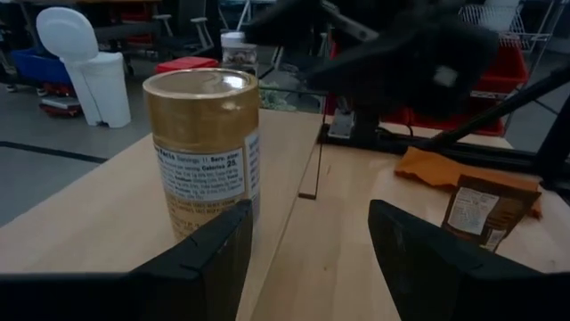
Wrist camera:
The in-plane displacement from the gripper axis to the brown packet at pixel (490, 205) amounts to 23.1cm right and 10.8cm down.
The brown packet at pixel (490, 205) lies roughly 32.8cm from the fingertips.
